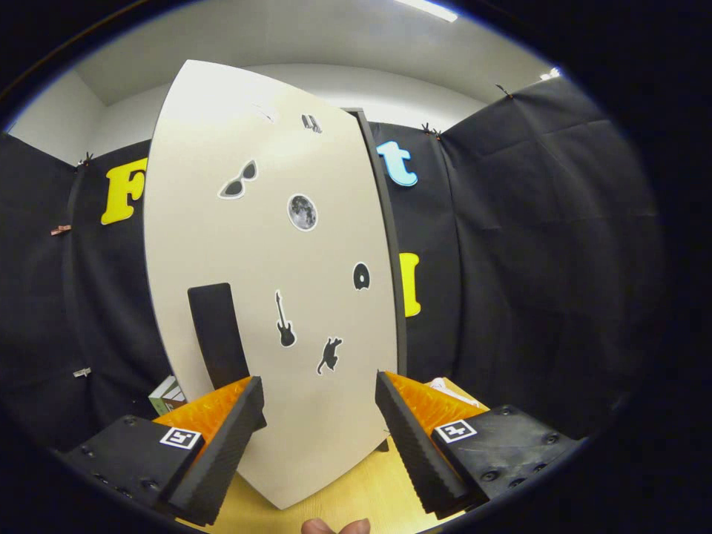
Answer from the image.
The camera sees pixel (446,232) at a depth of 123.7 cm.
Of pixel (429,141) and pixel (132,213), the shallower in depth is pixel (132,213).
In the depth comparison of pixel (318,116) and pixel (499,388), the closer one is pixel (318,116).
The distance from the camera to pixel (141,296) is 66.1 cm.
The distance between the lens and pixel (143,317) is 65.5 cm.
